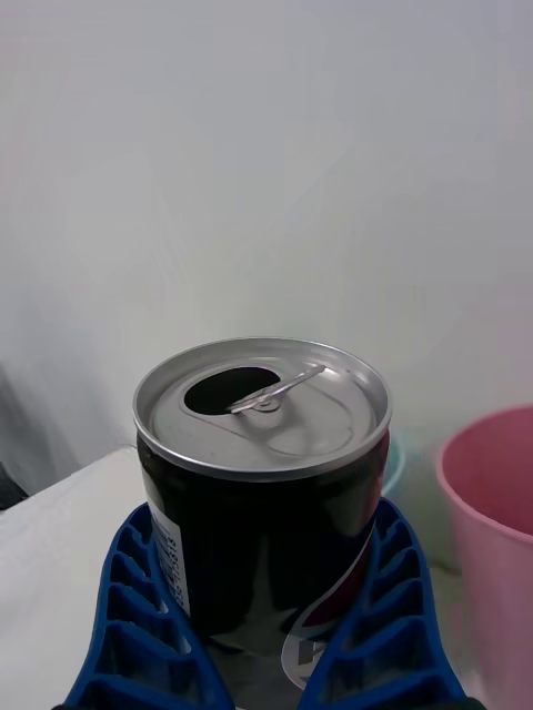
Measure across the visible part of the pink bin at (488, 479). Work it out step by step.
Actual size: about 19.0 cm
Edges: (485, 418), (485, 688)
Size in pixels = 688 - 418 = 270 px
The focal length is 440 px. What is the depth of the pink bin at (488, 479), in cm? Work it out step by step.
Distance from the camera = focal length * actual size / size in pixels = 440 * 19.0 / 270 = 31.0 cm
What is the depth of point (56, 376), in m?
1.233
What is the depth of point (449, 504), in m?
0.268
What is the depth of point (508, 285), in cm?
33.0
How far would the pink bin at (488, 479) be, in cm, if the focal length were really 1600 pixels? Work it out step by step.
Distance from the camera = focal length * actual size / size in pixels = 1600 * 19.0 / 270 = 112.6 cm
